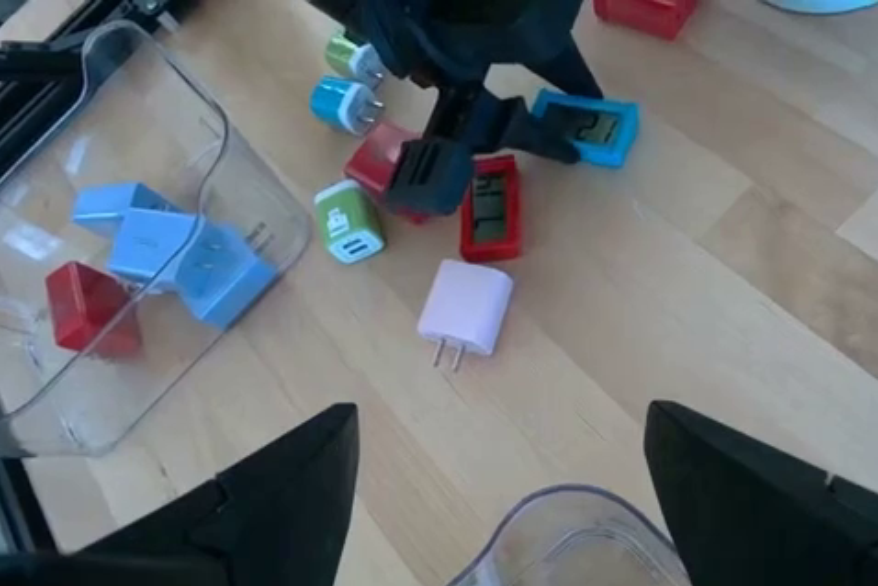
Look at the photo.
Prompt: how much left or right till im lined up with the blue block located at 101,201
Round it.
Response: 26 centimetres to the left

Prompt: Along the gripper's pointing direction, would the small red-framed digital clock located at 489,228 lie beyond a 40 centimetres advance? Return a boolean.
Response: false

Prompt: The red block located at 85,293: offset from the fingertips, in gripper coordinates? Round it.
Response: 26 centimetres to the left; 6 centimetres down; 29 centimetres forward

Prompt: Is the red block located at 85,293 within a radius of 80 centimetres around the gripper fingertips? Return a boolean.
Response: true

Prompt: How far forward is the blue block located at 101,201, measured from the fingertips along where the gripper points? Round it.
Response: 32 centimetres

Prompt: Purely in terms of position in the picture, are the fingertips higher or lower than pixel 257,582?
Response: higher

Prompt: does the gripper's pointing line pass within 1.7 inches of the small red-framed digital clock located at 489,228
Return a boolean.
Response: true

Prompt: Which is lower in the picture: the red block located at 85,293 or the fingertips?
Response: the fingertips

